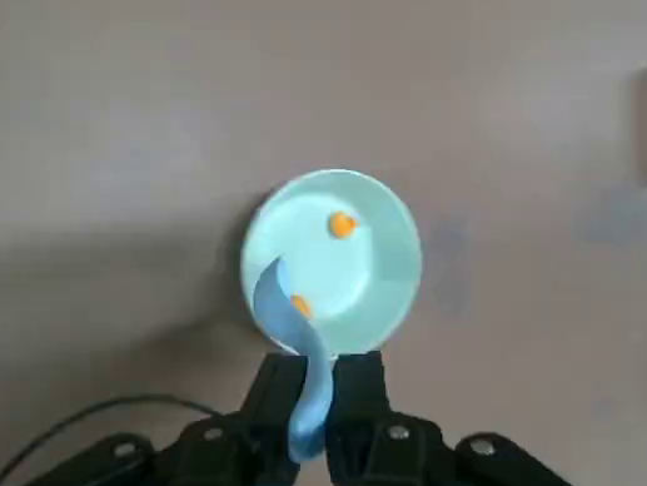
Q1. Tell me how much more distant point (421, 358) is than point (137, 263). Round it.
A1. 8 cm.

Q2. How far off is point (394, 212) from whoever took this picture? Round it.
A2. 32 cm.

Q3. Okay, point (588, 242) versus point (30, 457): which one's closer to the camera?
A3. Point (30, 457).

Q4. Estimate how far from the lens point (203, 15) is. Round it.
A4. 31 cm.

